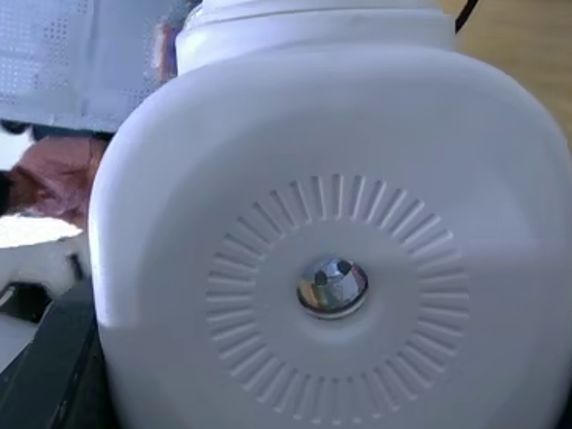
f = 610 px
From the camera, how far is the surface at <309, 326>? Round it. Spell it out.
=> seven centimetres
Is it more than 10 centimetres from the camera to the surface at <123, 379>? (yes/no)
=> no
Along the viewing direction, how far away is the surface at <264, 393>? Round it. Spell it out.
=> seven centimetres
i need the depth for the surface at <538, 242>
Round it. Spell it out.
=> seven centimetres
